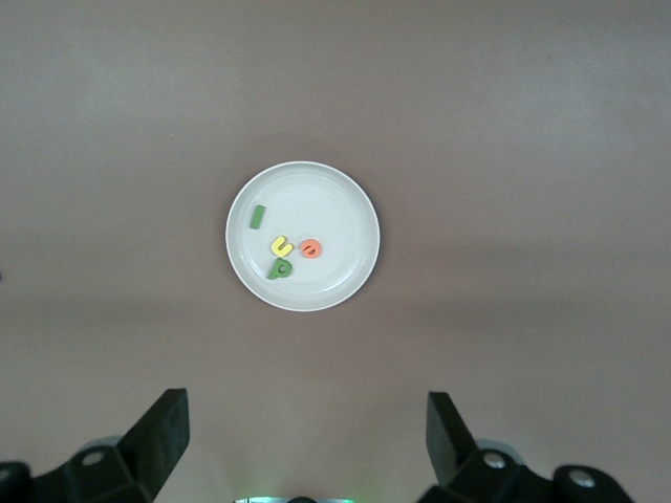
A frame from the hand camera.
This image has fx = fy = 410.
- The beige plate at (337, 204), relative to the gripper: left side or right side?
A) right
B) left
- A) right
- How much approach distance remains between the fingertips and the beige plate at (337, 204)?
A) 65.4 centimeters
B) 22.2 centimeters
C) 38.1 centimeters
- C) 38.1 centimeters
